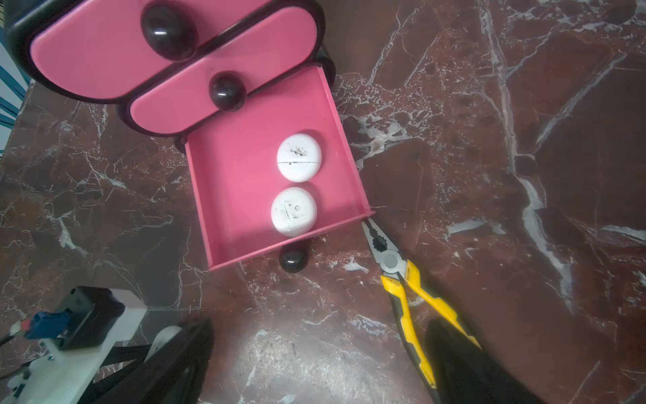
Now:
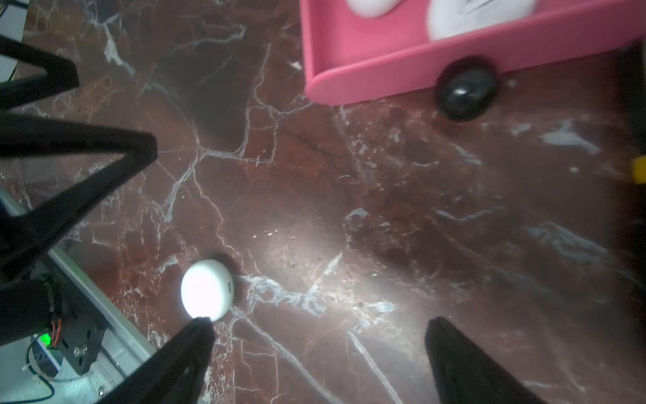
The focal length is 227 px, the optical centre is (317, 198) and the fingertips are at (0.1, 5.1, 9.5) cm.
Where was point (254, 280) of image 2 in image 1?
out of view
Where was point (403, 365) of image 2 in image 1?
out of view
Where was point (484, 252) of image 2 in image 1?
[334, 342]
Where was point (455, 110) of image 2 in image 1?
[289, 270]
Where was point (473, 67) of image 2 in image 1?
[291, 250]
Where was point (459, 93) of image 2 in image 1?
[289, 262]
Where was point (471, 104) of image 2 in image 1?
[296, 265]
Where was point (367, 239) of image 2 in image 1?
[269, 351]
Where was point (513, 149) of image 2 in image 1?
[333, 276]
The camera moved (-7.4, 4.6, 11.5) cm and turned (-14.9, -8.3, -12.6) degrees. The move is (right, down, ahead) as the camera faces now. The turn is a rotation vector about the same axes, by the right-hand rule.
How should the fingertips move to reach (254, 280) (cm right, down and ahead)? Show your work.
In image 1: out of view, so can't triangulate
Depth by eye ≈ 19.8 cm
Right of the camera ≈ -5.5 cm
Down from the camera ≈ 6.7 cm
From the fingertips = (right, down, depth) − fingertips = (-5.5, 6.7, 19.8) − (0.1, 5.1, 9.5) = (-5.6, 1.6, 10.3) cm
Is that point where the fingertips would close? no
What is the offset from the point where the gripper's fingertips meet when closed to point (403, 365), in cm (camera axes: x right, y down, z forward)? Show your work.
In image 1: out of view, so can't triangulate
Depth by eye ≈ 15.6 cm
Right of the camera ≈ 6.0 cm
Down from the camera ≈ 10.7 cm
From the fingertips = (right, down, depth) − fingertips = (6.0, 10.7, 15.6) − (0.1, 5.1, 9.5) = (5.9, 5.6, 6.1) cm
Is that point where the fingertips would close? no
